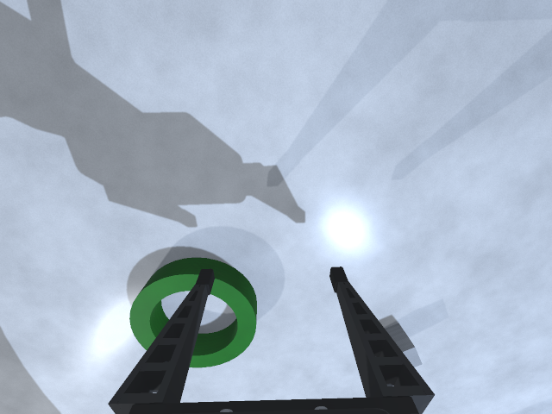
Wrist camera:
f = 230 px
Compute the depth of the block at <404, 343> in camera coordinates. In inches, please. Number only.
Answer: 8.9
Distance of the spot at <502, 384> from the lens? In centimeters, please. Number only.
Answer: 29.3
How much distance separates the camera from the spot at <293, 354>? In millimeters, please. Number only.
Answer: 254
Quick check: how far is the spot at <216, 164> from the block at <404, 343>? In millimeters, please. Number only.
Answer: 248
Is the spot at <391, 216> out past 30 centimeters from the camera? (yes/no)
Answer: no
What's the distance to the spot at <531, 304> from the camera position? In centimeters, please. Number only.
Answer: 24.6
